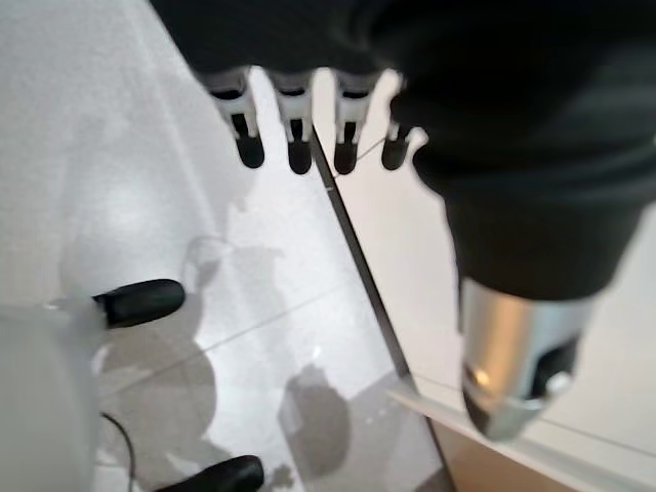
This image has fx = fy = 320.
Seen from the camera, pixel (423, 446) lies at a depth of 29 in.
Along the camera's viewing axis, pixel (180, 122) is 25 in out.
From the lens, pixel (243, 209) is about 26 in away.
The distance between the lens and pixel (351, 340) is 28 in.
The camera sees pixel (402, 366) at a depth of 30 in.
